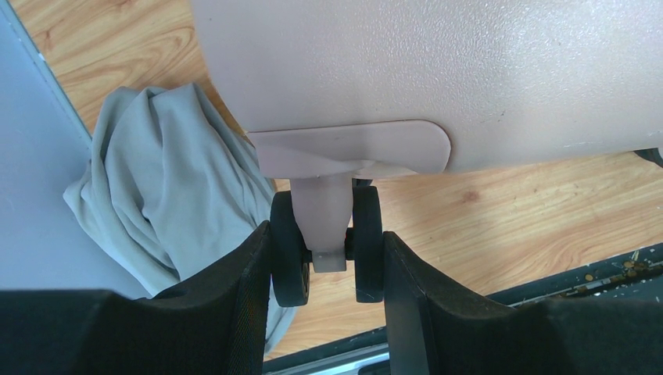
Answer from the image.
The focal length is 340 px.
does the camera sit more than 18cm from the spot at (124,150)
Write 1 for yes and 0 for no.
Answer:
1
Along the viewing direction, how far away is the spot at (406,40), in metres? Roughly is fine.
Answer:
0.07m, roughly.
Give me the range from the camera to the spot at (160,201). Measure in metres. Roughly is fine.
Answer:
Its depth is about 0.29m.
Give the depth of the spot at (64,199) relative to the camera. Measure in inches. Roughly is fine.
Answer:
It's roughly 14in from the lens.
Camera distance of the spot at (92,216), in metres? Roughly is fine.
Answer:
About 0.34m from the camera.
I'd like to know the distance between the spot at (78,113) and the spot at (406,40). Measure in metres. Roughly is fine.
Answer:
Close to 0.41m.
